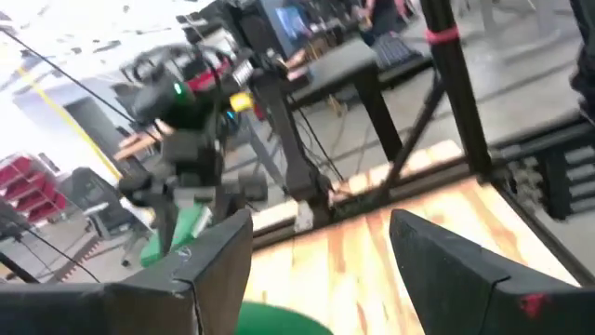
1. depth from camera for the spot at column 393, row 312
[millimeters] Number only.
488
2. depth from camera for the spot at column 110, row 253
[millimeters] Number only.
3589
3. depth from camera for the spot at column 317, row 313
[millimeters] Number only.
555
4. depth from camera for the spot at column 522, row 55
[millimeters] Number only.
2831
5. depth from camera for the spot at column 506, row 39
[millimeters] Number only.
3338
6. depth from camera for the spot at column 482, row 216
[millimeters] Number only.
559
